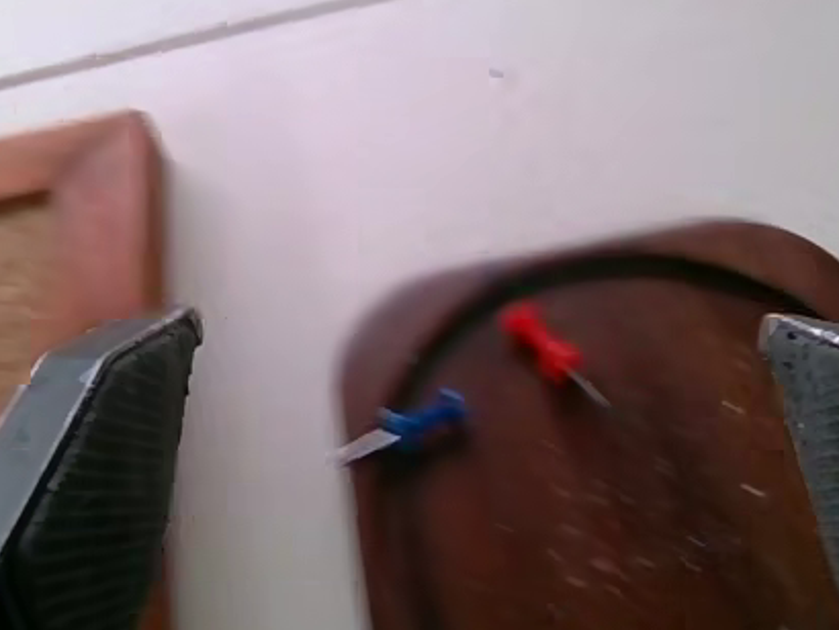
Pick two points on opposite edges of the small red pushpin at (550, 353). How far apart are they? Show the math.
Real span ≈ 2.5 cm
Edge pixels: (505, 308), (605, 408)
Span in pixels = √((605 - 505)² + (408 - 308)²) = 141 px
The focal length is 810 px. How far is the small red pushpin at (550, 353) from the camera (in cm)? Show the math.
Depth = focal length × real span / span in pixels = 810 × 2.5 / 141 = 14.4 cm
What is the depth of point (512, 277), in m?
0.153
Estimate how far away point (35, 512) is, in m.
0.061
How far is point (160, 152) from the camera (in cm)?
17.8
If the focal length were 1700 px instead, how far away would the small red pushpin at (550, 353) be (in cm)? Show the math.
Depth = focal length × real span / span in pixels = 1700 × 2.5 / 141 = 30.1 cm
